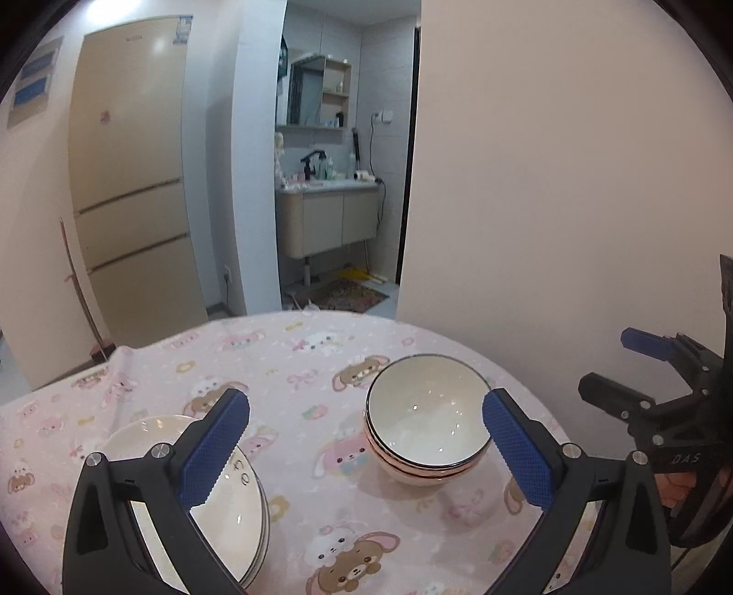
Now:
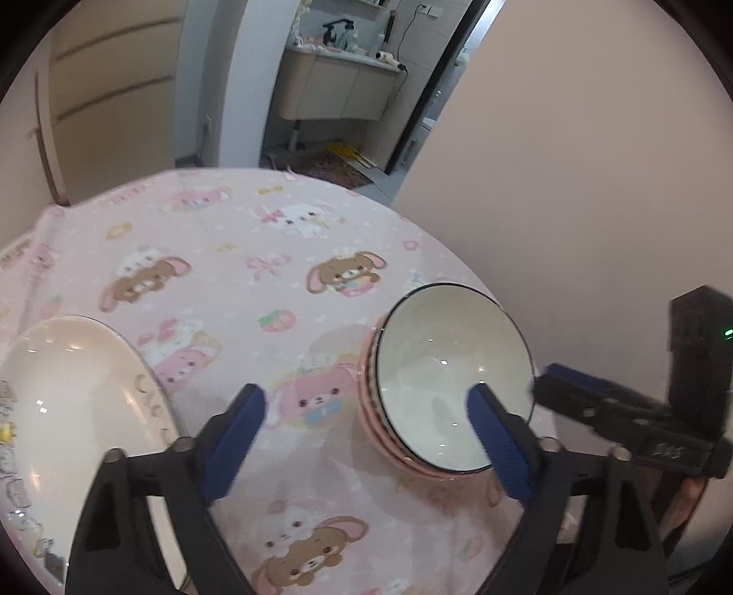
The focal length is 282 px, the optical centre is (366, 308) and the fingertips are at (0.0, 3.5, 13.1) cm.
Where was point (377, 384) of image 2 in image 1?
[373, 427]
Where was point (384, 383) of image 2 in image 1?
[382, 428]
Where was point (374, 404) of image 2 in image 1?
[378, 444]
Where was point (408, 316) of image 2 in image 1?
[386, 383]
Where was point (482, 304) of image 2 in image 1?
[449, 364]
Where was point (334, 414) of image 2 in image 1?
[363, 464]
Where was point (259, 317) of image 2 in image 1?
[302, 412]
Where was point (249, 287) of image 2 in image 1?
[292, 394]
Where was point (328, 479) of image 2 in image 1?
[363, 507]
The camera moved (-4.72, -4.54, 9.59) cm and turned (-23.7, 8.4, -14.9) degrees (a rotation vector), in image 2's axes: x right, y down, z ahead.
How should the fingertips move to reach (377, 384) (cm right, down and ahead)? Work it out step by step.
Match in image 1: (373, 427)
Lens distortion: too large to triangulate
Estimated depth ≈ 13.4 cm
Right of the camera = (x - centre x) · depth / focal length = (377 - 366) · 13.4 / 282 = 0.5 cm
Down from the camera = (y - centre y) · depth / focal length = (384 - 308) · 13.4 / 282 = 3.6 cm
From the fingertips = (right, down, depth) - fingertips = (0.5, 3.6, 13.4) - (0.0, 3.5, 13.1) = (0.5, 0.1, 0.3) cm
Is that point where the fingertips would close? yes
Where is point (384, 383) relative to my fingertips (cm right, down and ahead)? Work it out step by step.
Match in image 1: (382, 428)
Lens distortion: too large to triangulate
Estimated depth ≈ 17.0 cm
Right of the camera = (x - centre x) · depth / focal length = (384 - 366) · 17.0 / 282 = 1.1 cm
Down from the camera = (y - centre y) · depth / focal length = (383 - 308) · 17.0 / 282 = 4.5 cm
From the fingertips = (right, down, depth) - fingertips = (1.1, 4.5, 17.0) - (0.0, 3.5, 13.1) = (1.1, 1.0, 3.9) cm
Is that point where the fingertips would close? no
